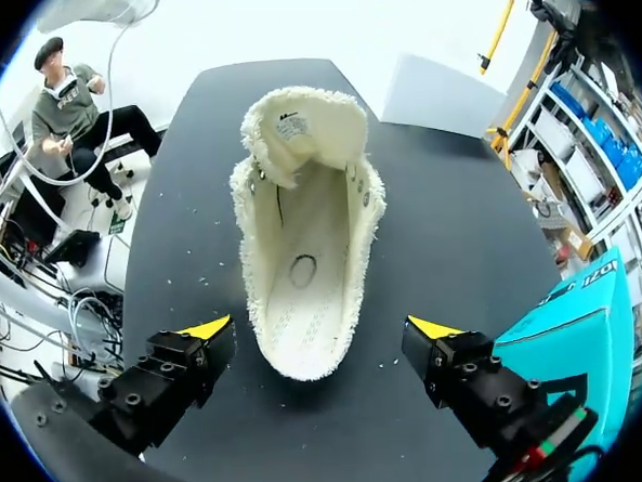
Prompt: Taking depth into account, what's the distance between the fleece-lined shoe near (305, 233) and pixel (326, 438) (metres)? Number only.
Response: 0.192

Prompt: Distance of pixel (312, 87) relative to pixel (180, 225) (metres)? Number only.
Response: 0.387

Prompt: Find the depth of pixel (513, 248). (Unit: metres) Number only.
Response: 0.257

